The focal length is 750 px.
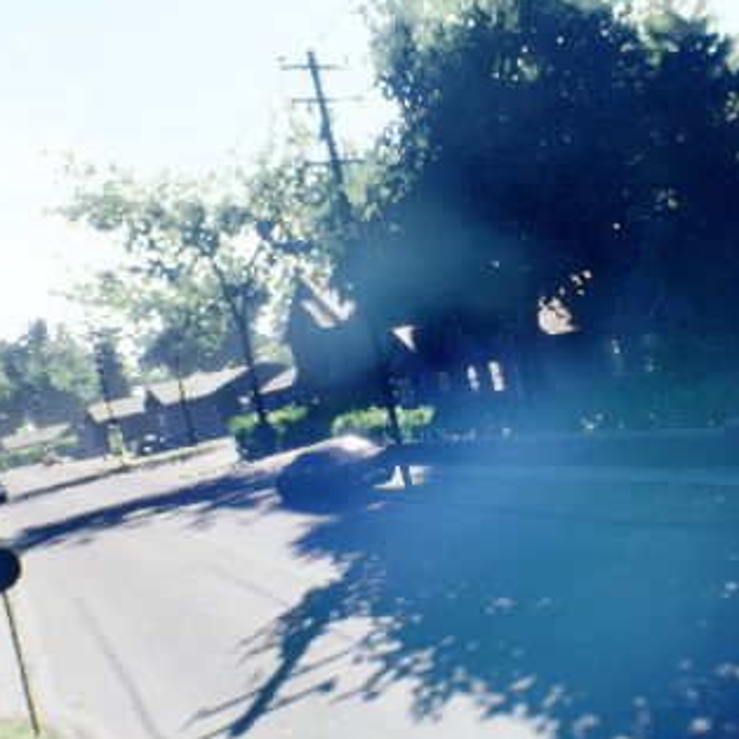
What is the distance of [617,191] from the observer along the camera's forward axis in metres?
23.0

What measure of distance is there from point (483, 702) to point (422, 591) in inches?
161

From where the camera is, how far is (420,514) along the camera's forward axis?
57.4 feet

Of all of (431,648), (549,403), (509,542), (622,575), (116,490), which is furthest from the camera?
(116,490)

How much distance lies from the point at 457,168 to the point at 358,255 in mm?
3610

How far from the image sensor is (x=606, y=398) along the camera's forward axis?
1888 centimetres

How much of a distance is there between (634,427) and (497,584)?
24.9ft

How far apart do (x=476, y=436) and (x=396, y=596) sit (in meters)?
11.4

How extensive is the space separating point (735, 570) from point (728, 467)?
573 cm

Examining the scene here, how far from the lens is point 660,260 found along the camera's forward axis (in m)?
18.1

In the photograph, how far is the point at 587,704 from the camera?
7.02 meters

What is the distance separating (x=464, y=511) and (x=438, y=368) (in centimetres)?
2411

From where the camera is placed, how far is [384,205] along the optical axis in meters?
19.4

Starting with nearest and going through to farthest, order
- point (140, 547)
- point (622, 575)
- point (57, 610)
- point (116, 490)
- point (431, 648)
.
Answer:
point (431, 648) → point (622, 575) → point (57, 610) → point (140, 547) → point (116, 490)

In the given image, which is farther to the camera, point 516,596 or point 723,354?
point 723,354

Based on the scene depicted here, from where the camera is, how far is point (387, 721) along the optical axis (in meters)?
7.68

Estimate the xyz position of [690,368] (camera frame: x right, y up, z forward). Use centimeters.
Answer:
(729, 2, 1668)

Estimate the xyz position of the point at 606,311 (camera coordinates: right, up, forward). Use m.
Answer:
(9.64, 2.33, 30.07)

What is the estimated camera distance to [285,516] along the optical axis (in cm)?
2134

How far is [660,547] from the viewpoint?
11016 mm

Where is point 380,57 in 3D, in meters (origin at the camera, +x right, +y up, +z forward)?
(0.37, 9.25, 22.40)

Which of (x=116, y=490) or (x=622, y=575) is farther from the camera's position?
(x=116, y=490)

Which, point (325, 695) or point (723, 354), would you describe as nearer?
point (325, 695)
